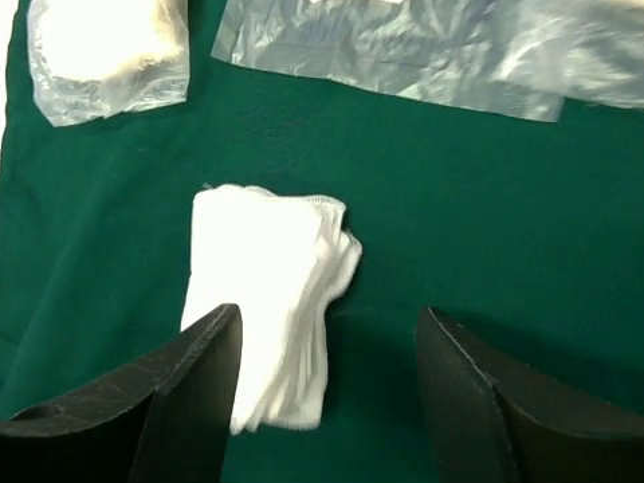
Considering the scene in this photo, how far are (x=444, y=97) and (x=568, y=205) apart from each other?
5.2cm

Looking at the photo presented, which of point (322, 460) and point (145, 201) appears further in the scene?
point (145, 201)

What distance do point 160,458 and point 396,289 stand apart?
4.05 inches

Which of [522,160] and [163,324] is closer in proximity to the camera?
[522,160]

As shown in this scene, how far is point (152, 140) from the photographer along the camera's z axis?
228mm

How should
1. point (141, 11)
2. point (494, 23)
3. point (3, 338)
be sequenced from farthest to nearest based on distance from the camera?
1. point (3, 338)
2. point (141, 11)
3. point (494, 23)

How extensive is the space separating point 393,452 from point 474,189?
87 millimetres

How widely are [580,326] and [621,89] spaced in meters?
0.066

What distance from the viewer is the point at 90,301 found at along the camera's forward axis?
23.7 cm

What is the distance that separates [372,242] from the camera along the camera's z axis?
0.178m

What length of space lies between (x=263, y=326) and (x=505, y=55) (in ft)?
0.377

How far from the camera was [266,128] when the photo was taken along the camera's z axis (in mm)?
203

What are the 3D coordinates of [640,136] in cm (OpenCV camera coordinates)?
(8.8, -2.9, 14.3)

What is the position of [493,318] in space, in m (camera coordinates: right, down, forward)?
(0.051, 0.023, 0.157)

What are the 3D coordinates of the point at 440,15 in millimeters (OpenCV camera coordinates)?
(39, -75, 174)

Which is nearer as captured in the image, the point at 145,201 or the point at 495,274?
the point at 495,274

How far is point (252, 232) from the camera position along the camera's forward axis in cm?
17.7

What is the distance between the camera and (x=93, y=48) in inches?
8.87

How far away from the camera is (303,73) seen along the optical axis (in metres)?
0.197

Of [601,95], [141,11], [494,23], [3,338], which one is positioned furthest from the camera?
[3,338]

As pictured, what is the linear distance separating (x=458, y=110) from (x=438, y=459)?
10.6 centimetres

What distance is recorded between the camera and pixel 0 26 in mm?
308

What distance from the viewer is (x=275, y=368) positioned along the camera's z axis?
0.563 ft
